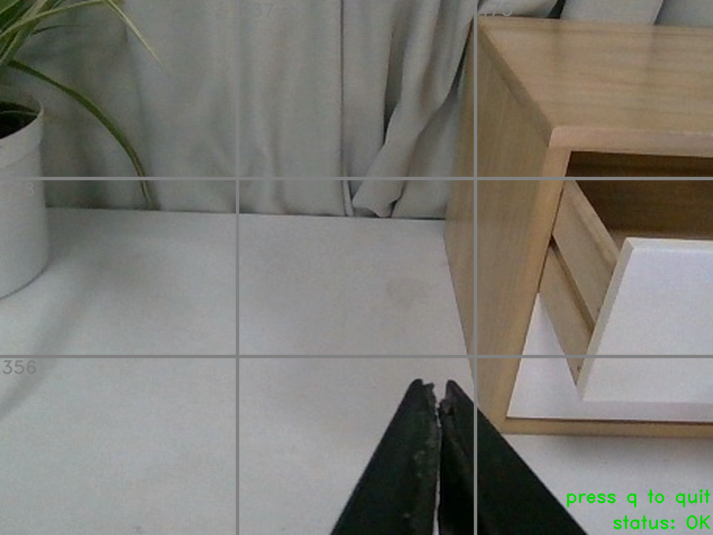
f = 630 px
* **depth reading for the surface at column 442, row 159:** 59.9 cm.
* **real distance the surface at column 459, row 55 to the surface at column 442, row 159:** 10.5 cm.
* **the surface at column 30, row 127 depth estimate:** 47.9 cm.
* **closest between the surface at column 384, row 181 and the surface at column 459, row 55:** The surface at column 459, row 55.
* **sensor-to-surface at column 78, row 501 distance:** 35.1 cm.
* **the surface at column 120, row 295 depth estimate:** 51.8 cm.
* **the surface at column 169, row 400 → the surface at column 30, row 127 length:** 23.8 cm.
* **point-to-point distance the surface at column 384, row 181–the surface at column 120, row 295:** 26.2 cm.
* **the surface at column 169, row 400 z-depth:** 42.2 cm.
